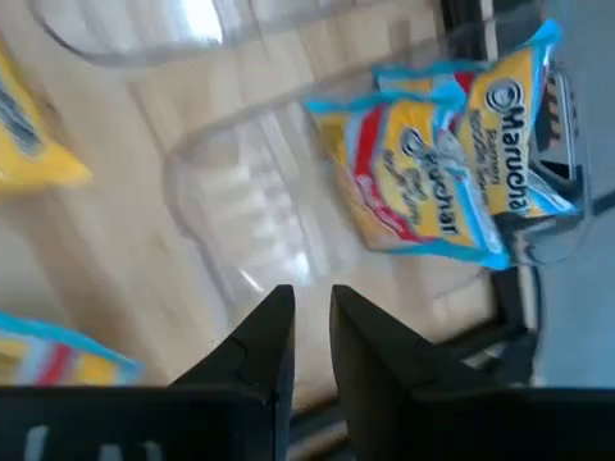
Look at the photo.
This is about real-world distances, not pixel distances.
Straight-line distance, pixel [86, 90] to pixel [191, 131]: 3 inches.
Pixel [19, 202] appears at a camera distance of 11 inches.
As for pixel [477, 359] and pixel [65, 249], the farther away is pixel [477, 359].
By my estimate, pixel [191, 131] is 12 inches from the camera.
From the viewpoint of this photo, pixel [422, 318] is 16 inches away.
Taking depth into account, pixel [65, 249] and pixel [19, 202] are 2 inches apart.
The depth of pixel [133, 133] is 11 inches.
